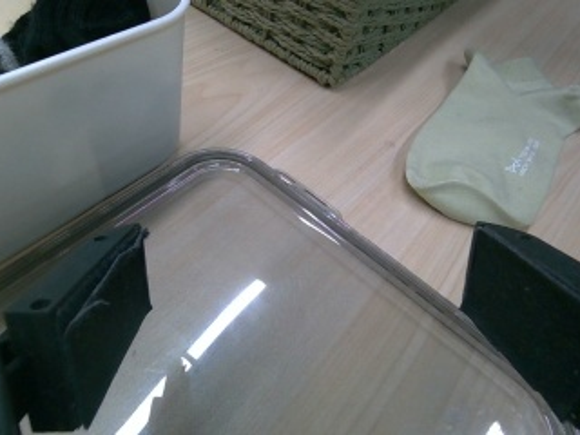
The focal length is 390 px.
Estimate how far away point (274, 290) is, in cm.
16.2
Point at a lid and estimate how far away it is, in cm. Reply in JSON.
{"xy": [298, 339], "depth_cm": 15.1}
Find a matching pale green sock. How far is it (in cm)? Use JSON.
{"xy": [483, 156], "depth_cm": 23.0}
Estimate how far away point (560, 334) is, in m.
0.068
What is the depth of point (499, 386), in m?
0.149
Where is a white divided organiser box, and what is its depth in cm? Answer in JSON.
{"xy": [19, 149], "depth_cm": 12.1}
